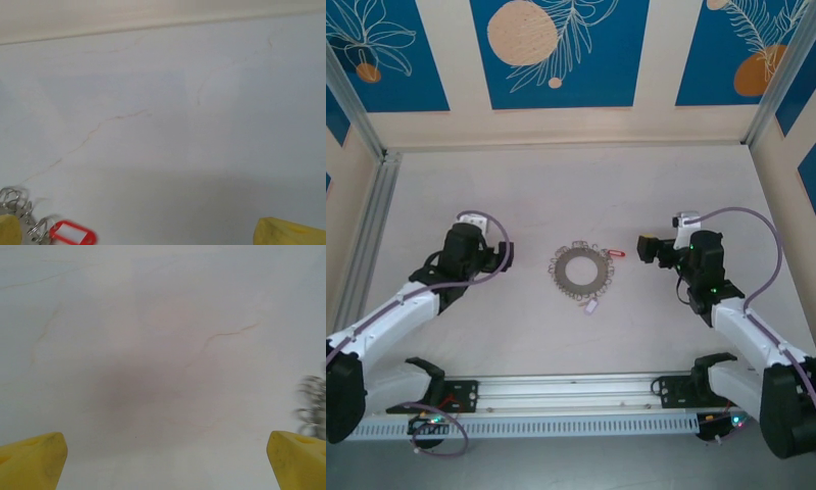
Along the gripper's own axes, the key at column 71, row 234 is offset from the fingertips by 64 millimeters to the left, 114 millimeters down and 99 millimeters forward.
